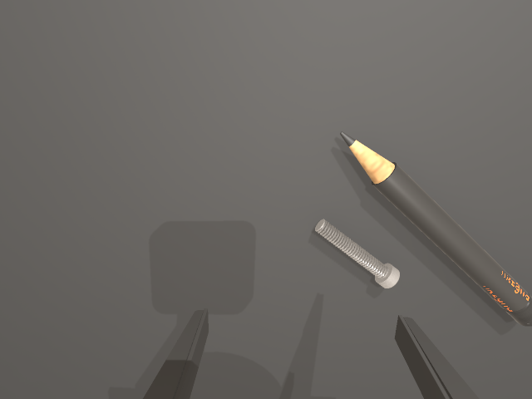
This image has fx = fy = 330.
fingertips to the marker at (444,232) along approach axis - 64 millimeters
the bolt at (359,254) offset left or right of the fingertips - 36 millimeters to the right
the marker at (444,232) left/right of gripper - Right
Vertical direction from the tool axis to the point at (503,147) in wrist view - Up
TCP lateral offset to the point at (503,147) - 102 millimeters to the right
lateral correction for the point at (323,295) - Right
fingertip aim correction toward the point at (304,1) - 4 millimeters to the right, then 107 millimeters up
the bolt at (359,254) depth - 173 millimeters
